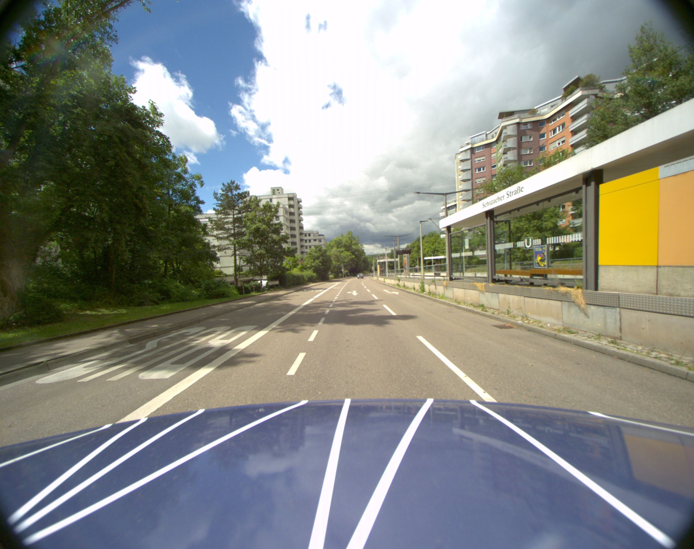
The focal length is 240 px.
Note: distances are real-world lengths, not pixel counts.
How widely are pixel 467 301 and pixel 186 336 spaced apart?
33.3 ft

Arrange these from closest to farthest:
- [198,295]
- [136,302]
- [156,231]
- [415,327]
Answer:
[415,327] → [136,302] → [156,231] → [198,295]

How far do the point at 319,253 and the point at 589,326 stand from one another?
46.5 m

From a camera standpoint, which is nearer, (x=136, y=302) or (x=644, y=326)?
(x=644, y=326)

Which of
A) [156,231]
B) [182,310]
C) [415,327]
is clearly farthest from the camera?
[156,231]

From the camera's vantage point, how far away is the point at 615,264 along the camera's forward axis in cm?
445

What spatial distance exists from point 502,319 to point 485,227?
3.37 m

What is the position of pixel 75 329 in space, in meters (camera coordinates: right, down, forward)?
(-8.40, 1.61, 7.51)

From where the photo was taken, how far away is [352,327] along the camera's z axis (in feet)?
25.2

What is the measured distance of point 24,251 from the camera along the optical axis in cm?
822

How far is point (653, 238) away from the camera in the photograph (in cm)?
387

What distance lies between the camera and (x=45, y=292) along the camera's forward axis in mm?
11142

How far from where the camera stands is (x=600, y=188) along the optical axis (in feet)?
15.7

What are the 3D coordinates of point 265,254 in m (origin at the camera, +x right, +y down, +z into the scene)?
(-8.02, -2.22, 23.59)

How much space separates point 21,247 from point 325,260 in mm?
43103

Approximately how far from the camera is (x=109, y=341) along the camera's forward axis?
6.50 meters

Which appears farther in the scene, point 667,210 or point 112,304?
point 112,304

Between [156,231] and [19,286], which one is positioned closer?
[19,286]

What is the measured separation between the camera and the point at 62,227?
29.4 feet

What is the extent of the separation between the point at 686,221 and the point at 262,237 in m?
23.9

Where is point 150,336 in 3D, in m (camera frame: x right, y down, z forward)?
(-5.56, 1.65, 6.84)

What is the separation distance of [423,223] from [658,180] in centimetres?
1280

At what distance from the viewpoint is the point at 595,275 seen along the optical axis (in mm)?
4860
